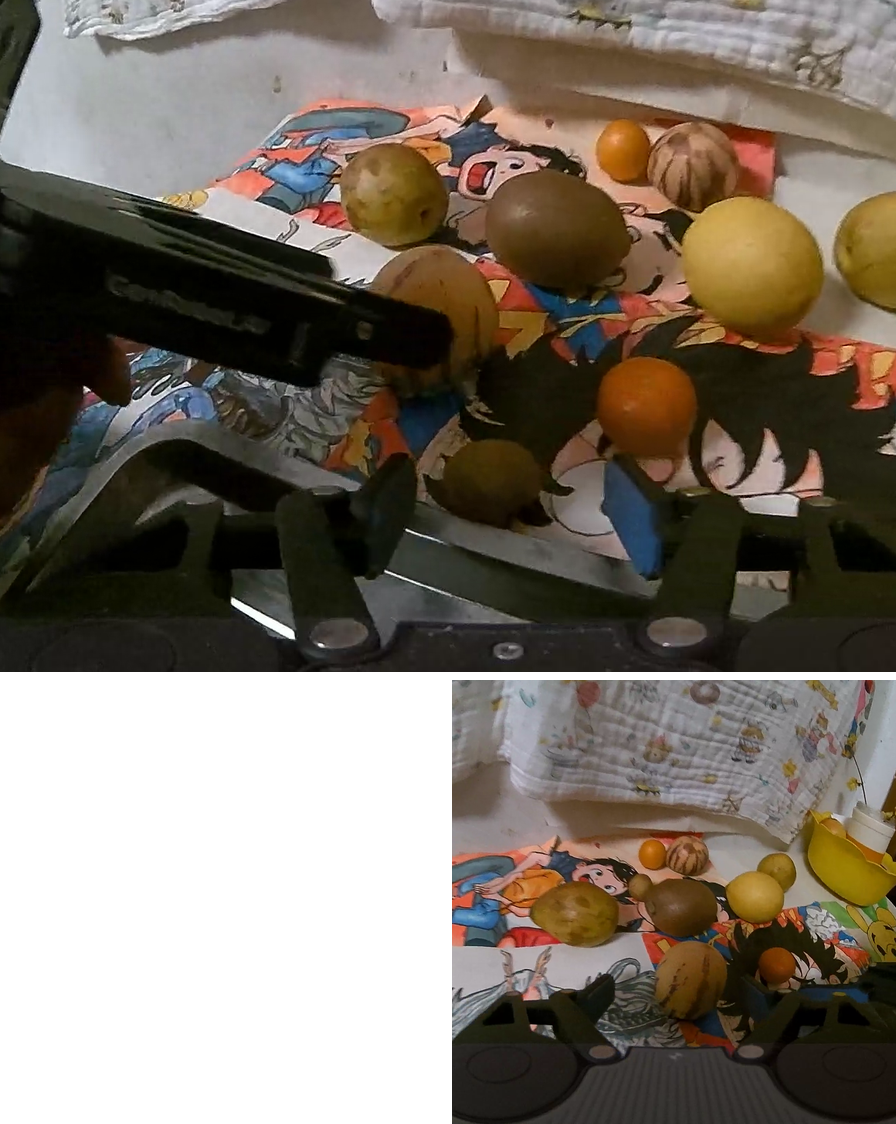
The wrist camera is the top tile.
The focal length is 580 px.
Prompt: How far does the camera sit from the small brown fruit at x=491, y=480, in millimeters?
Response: 169 mm or so.

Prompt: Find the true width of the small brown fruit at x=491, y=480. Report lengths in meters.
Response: Looks like 0.031 m.

